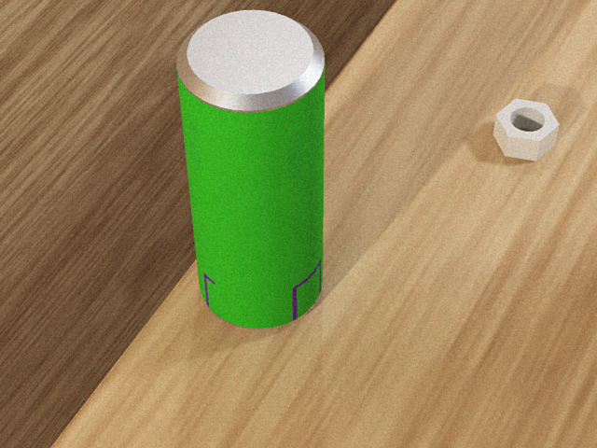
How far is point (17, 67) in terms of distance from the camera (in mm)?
806

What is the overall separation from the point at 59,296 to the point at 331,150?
399 millimetres

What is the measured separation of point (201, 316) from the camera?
1.834 ft

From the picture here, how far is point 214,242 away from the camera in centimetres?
51.6

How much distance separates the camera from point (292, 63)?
46.5 cm

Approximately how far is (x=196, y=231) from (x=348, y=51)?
825mm

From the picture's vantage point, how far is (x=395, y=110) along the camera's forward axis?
641 millimetres

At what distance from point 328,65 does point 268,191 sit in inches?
32.22

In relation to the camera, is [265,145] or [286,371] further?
[286,371]

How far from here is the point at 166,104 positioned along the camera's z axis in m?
1.005

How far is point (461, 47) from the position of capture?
0.671 m

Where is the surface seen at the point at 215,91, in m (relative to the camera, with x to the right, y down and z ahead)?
(-0.029, -0.046, 0.456)

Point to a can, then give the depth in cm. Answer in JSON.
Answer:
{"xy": [255, 164], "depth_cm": 47.5}

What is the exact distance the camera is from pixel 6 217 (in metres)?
0.858

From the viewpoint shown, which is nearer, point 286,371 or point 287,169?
point 287,169

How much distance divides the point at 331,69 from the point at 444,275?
75.1 cm

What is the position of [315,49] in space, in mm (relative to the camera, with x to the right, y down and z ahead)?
(6, -62, 471)

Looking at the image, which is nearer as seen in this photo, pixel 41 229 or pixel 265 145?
pixel 265 145
